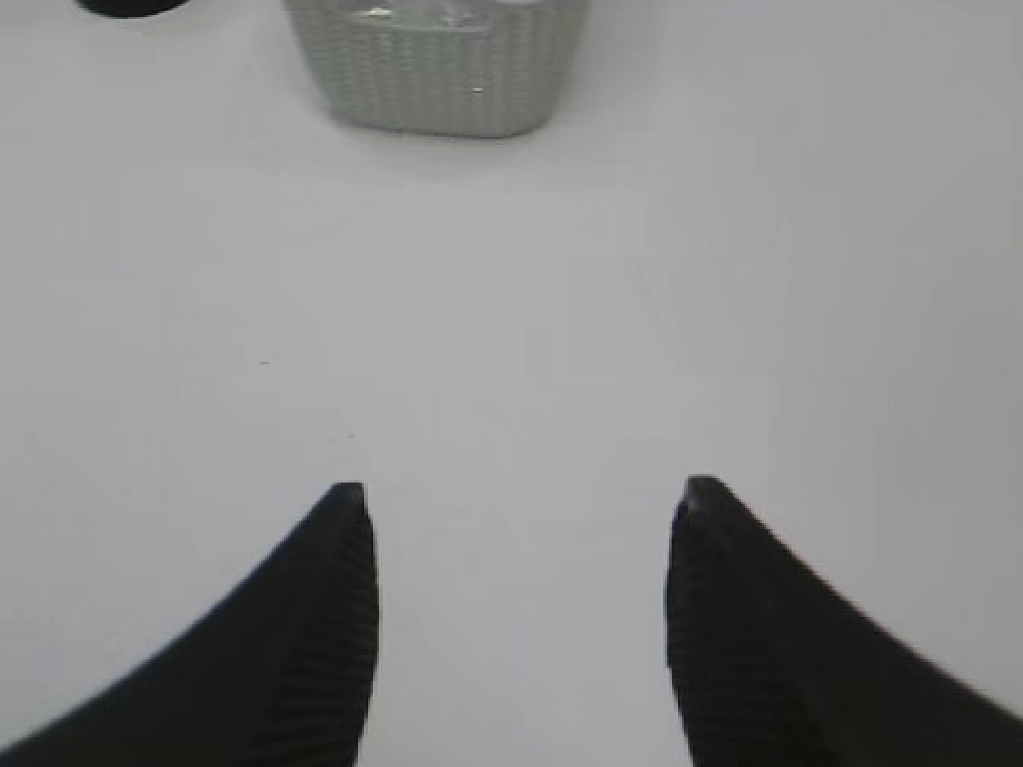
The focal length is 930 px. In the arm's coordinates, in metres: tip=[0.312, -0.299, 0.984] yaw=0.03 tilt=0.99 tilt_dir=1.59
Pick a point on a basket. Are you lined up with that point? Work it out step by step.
Basket: pixel (439, 71)
Where the gripper would land if lowered straight down: (492, 752)
Offset right in the image ≈ -0.027 m
Offset up in the image ≈ 0.289 m
Image right, in the arm's axes = (cos(yaw), sin(yaw)) = (cos(0.03), sin(0.03)) = (1.000, 0.030)
Image up, in the arm's axes = (-sin(yaw), cos(yaw)) = (-0.030, 1.000)
Move = offset right × image right + offset up × image up = -0.027 × (1.000, 0.030) + 0.289 × (-0.030, 1.000) = (-0.036, 0.288) m
Target = tip + move = (0.312, -0.299) + (-0.036, 0.288) = (0.276, -0.011) m
Distance to move = √((-0.036)² + 0.288²) = 0.290 m
Lined up (within 0.02 m)? 0.290 ≥ 0.02, so no
